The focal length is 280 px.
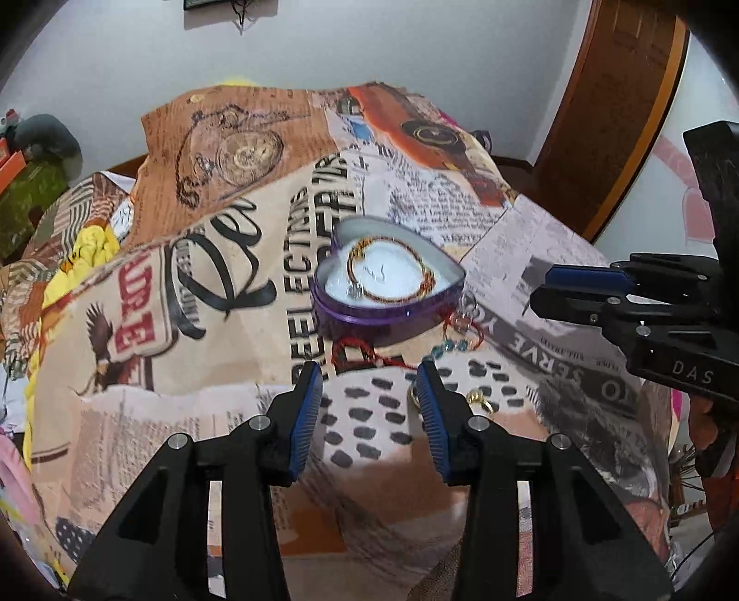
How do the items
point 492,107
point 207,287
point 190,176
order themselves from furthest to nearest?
point 492,107 > point 190,176 > point 207,287

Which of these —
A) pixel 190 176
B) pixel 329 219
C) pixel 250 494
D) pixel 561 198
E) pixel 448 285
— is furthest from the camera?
pixel 561 198

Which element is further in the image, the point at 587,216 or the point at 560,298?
the point at 587,216

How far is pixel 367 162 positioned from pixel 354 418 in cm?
34.9

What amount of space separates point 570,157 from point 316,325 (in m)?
2.168

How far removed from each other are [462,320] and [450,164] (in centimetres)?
47.3

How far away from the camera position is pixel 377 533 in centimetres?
9.5

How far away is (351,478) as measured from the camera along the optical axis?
115 millimetres

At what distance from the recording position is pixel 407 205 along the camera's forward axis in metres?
0.287

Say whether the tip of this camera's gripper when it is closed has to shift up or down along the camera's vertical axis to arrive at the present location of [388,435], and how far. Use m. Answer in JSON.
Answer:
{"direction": "down", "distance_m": 0.035}

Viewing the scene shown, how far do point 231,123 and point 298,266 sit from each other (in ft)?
1.420

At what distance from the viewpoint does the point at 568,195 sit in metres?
1.571

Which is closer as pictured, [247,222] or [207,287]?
[207,287]

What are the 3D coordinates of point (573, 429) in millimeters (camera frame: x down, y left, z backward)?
(79, -123, -126)

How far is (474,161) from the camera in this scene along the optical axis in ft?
1.851

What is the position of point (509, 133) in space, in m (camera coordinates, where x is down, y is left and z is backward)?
(-1.184, -1.003, -1.619)

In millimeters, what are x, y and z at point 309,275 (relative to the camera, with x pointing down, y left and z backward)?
(-17, 48, -219)

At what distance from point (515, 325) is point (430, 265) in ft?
0.267

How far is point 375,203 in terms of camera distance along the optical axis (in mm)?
282

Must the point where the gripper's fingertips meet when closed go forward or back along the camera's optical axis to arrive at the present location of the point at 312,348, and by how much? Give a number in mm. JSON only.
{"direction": "forward", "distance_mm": 49}

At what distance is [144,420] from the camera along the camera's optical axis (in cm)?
11.7

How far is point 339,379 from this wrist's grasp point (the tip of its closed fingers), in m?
0.033

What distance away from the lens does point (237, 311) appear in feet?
0.633

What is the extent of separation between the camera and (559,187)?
1632 millimetres

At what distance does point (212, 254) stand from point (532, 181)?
2.253 m

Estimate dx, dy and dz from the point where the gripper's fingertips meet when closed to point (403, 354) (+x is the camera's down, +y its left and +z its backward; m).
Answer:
(0.000, -0.021, -0.041)

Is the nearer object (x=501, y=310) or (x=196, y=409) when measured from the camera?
(x=196, y=409)
